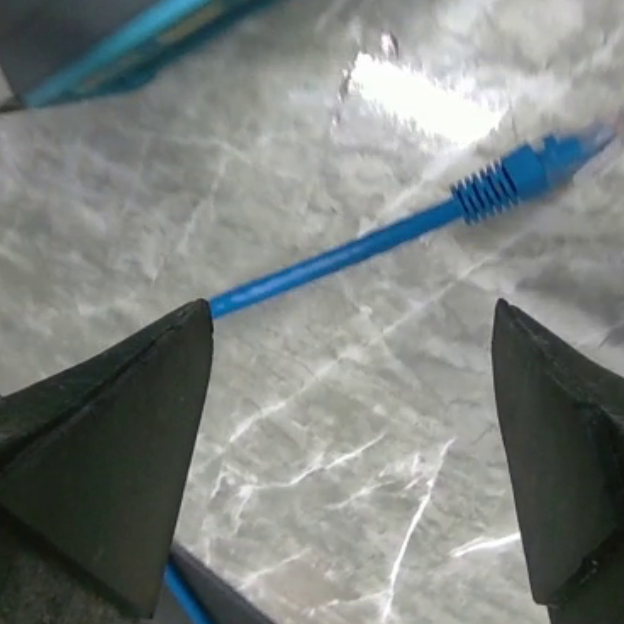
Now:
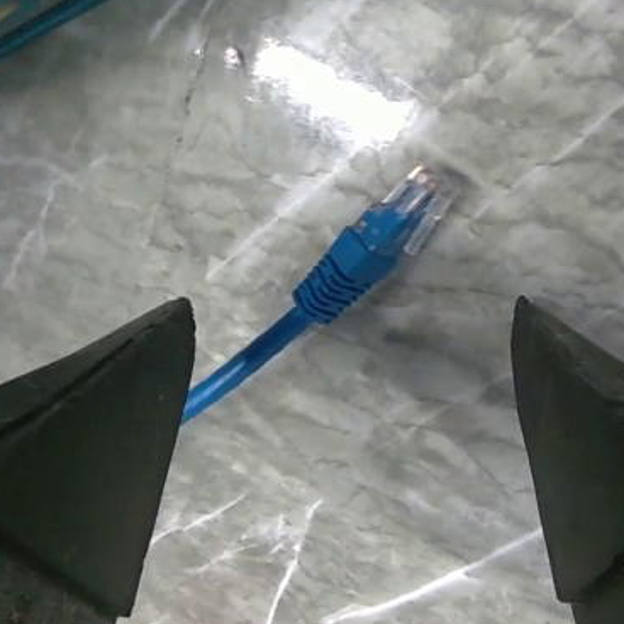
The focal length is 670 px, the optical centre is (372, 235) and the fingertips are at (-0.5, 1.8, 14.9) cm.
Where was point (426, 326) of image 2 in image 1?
[557, 275]
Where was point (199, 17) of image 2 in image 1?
[359, 10]
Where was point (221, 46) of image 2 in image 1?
[377, 34]
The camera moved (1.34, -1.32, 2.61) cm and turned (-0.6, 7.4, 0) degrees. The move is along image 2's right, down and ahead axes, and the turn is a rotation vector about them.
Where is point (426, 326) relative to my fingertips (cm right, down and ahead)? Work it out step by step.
In image 1: (557, 275)
Lens distortion: small
With the camera's turn undone = (557, 275) rotated by (0.6, -7.4, 0) degrees = (467, 267)
Parallax in y = 267 - 326 = -59 px
Pixels from centre = 267 - 235 = 32 px
Depth = (focal length * move down - pixels from centre * move ahead) / parallax = (670 * (-1.32) - 32 * 2.61) / (-59) = (-884.4 - 83.52) / (-59) = -967.92 / (-59) = 16.4 cm
Right of the camera = (x - centre x) * depth / focal length = (426 - 372) * 16.4 / 670 = 1.3 cm
Down from the camera = (y - centre y) * depth / focal length = (326 - 235) * 16.4 / 670 = 2.2 cm
From the fingertips = (right, down, depth) - fingertips = (1.3, 2.2, 16.4) - (-0.5, 1.8, 14.9) = (1.8, 0.4, 1.5) cm
If I closed now, would that point be between the fingertips? maybe
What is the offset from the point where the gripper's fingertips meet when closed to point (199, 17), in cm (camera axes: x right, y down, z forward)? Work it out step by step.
In image 1: (359, 10)
Lens distortion: small
With the camera's turn undone = (359, 10) rotated by (0.6, -7.4, 0) degrees = (272, 0)
Parallax in x = 272 - 199 = 73 px
Pixels from centre = 272 - 372 = -100 px
Depth = (focal length * move right - pixels from centre * move ahead) / parallax = (670 * 1.34 - (-100) * 2.61) / 73 = (897.8 - (-261)) / 73 = 1158.8 / 73 = 15.9 cm
Right of the camera = (x - centre x) * depth / focal length = (199 - 372) * 15.9 / 670 = -4.1 cm
Down from the camera = (y - centre y) * depth / focal length = (17 - 235) * 15.9 / 670 = -5.2 cm
From the fingertips = (right, down, depth) - fingertips = (-4.1, -5.2, 15.9) - (-0.5, 1.8, 14.9) = (-3.6, -7.0, 1.0) cm
If I closed now, would that point be between the fingertips? no
